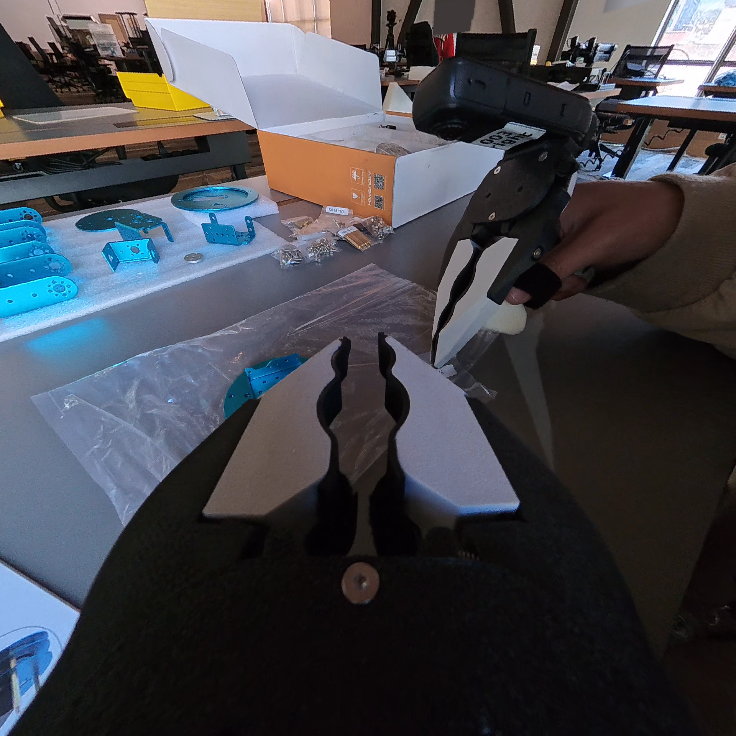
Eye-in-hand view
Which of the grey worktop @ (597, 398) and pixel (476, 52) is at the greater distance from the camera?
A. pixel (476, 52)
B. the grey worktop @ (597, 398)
A
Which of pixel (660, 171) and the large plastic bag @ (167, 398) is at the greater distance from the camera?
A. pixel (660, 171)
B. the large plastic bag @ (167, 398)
A
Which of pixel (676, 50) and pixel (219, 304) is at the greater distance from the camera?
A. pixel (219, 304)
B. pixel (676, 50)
B
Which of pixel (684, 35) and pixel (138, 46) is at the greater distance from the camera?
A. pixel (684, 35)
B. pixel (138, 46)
B
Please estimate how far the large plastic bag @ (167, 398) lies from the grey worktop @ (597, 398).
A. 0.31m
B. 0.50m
A
